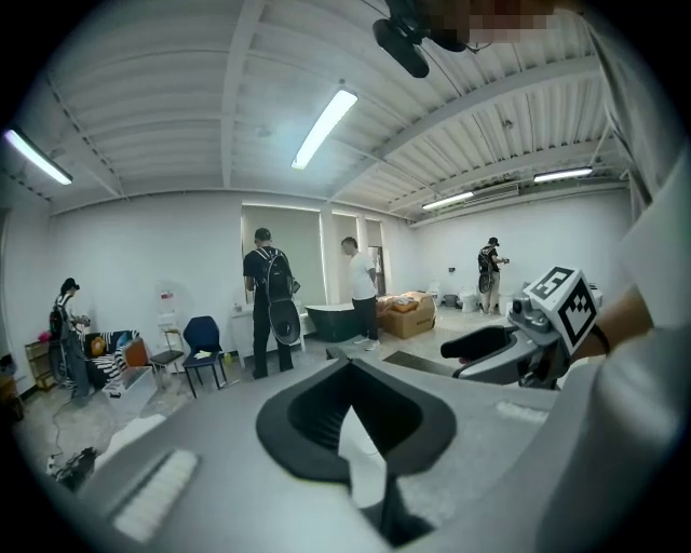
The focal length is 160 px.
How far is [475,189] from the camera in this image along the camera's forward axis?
110.90 inches

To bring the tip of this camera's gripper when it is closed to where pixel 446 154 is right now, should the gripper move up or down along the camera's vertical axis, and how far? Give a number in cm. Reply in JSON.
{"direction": "up", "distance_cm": 191.7}

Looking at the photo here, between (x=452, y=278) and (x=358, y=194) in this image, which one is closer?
(x=358, y=194)

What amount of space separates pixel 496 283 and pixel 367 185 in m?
3.292

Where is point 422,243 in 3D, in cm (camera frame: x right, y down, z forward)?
(229.7, -105.4, 466.6)

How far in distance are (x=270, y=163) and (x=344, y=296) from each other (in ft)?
9.024

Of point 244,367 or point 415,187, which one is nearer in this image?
point 244,367

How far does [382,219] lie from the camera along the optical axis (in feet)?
13.580

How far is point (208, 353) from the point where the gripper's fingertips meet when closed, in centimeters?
209.2

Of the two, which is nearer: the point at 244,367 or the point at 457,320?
the point at 244,367

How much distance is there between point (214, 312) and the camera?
2006 millimetres

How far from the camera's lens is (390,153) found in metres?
1.750

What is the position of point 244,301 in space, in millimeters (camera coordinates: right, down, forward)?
(-1627, 379, 2308)

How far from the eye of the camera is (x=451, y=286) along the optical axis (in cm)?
408.3

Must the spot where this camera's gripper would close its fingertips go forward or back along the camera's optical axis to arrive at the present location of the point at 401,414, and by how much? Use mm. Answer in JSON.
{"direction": "back", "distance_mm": 43}

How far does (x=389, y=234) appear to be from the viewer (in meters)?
4.253

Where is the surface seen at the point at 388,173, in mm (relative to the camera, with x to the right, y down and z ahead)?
(697, -1804, 2477)

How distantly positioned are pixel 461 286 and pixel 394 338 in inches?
108.51

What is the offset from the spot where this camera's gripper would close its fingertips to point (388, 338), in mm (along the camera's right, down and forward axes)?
(665, 957, 2458)

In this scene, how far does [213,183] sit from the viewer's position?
6.015ft

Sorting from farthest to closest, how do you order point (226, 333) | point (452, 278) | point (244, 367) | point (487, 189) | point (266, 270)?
point (452, 278), point (487, 189), point (226, 333), point (244, 367), point (266, 270)

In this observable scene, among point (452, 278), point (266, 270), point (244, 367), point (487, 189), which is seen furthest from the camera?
point (452, 278)

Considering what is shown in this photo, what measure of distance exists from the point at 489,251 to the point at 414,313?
87.36 inches

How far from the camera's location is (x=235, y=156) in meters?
1.582

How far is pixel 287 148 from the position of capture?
66.60 inches

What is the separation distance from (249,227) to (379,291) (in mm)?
3373

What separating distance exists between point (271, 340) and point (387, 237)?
11.752 feet
